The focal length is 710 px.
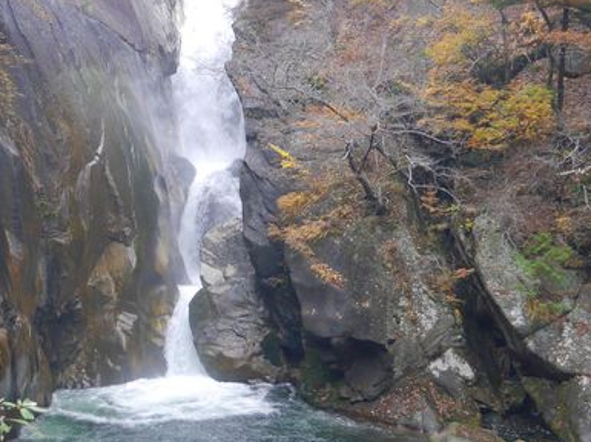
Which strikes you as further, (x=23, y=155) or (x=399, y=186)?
(x=399, y=186)

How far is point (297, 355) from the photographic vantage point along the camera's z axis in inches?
644

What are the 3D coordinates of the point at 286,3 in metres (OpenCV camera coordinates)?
(-0.29, -6.52, 20.93)

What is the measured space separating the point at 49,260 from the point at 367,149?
270 inches

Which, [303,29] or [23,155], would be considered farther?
[303,29]

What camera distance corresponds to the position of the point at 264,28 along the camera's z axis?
67.1ft

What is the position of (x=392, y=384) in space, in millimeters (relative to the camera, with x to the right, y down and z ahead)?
(1827, 3137, 14409)

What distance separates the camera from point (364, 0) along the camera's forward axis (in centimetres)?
1775

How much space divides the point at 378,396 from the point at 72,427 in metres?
5.83

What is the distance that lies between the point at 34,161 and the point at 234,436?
6.48m

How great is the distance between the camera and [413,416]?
13.8 metres

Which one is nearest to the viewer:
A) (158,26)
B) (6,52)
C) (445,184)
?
(6,52)

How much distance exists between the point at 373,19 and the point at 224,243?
22.2 feet

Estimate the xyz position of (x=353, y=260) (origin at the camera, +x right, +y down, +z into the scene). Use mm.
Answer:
(1164, 779, 14994)

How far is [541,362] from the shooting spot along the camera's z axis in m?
13.1

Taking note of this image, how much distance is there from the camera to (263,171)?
1703cm

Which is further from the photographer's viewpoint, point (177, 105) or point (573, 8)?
point (177, 105)

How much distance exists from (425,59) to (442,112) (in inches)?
48.2

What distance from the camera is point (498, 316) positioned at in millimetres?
13783

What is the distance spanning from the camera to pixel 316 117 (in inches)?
577

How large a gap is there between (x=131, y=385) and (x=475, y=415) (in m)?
7.15

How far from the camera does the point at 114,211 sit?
16569 mm

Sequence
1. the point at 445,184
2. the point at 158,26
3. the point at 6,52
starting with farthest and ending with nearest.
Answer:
the point at 158,26 → the point at 445,184 → the point at 6,52
